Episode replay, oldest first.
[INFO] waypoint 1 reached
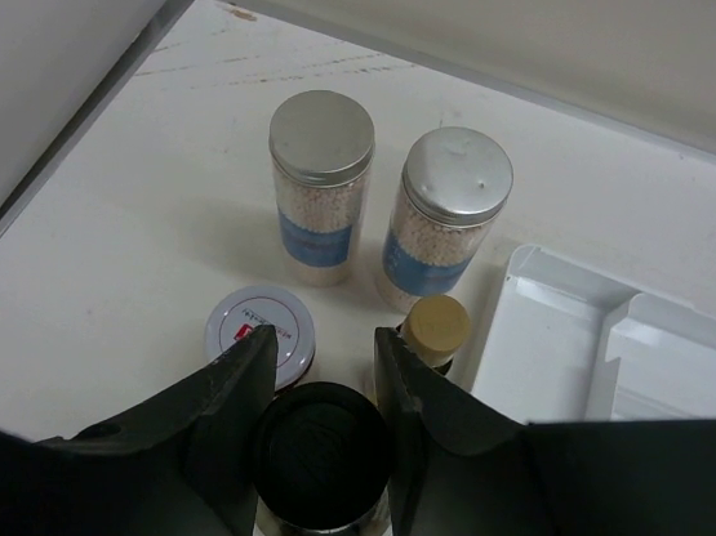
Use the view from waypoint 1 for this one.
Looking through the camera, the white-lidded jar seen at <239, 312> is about 28.0 centimetres away.
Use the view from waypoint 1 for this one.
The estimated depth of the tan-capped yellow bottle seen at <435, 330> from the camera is 22.6 centimetres.
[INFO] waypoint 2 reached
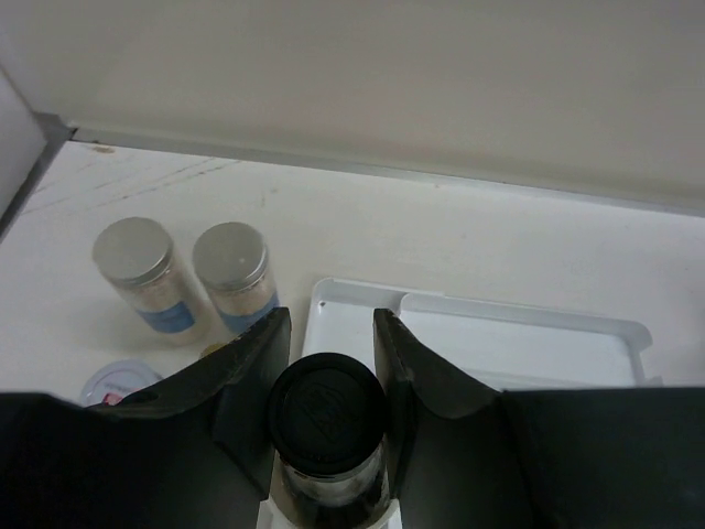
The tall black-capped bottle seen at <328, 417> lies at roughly 10.7 centimetres from the camera.
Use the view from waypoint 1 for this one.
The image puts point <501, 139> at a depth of 47.3 centimetres.
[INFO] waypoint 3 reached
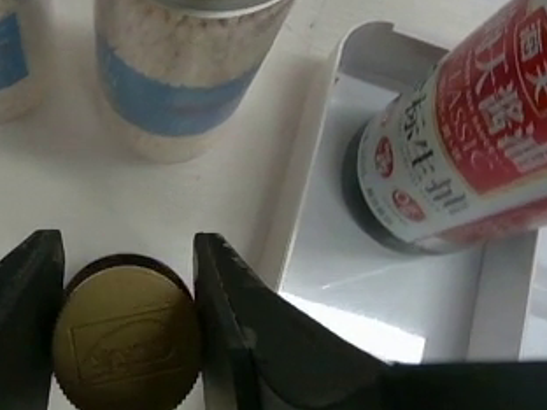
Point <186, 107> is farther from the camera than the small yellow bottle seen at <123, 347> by 10.3 centimetres.
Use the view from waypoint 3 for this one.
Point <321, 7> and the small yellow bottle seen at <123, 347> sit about 24.0 centimetres from each other.
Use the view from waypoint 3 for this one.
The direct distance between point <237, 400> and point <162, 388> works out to 4.2 centimetres.
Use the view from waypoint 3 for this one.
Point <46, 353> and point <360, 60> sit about 21.1 centimetres from each other.
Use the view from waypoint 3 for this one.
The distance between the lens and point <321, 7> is 32.0 centimetres.
